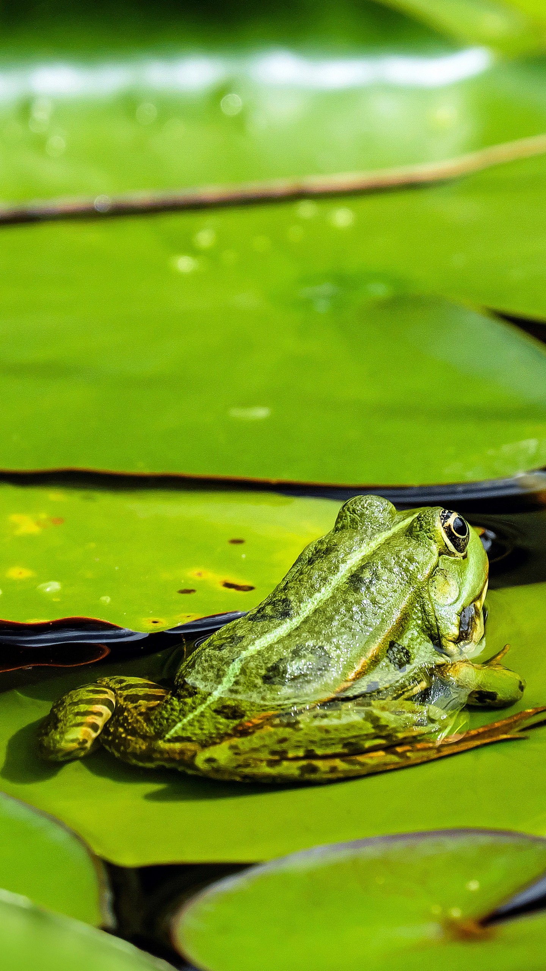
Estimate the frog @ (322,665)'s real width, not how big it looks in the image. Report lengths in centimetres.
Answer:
approximately 3.7 cm
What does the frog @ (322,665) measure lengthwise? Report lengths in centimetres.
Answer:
approximately 8.0 cm
